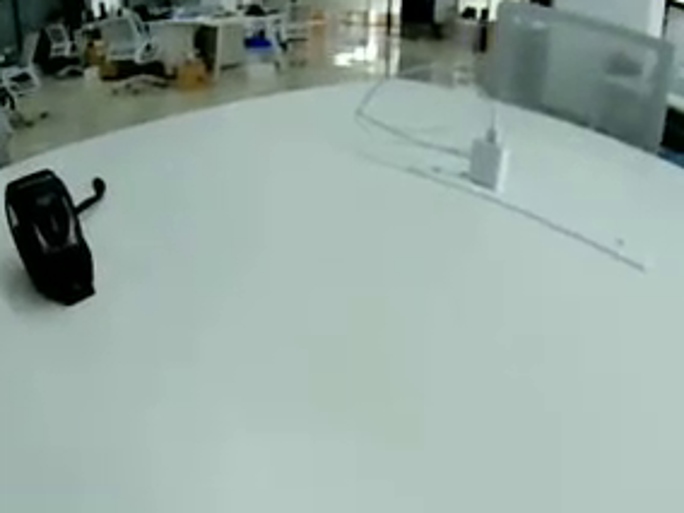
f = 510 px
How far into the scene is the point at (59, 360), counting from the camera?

Roughly 28.0 centimetres.

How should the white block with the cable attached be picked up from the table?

Grip it gently by its sides and avoid pulling on the cable.

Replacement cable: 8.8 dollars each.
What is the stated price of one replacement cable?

8.8 dollars

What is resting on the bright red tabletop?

The tabletop is white, not red.

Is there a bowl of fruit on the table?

No, there is no bowl of fruit.

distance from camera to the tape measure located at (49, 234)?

Roughly 32.8 centimetres.

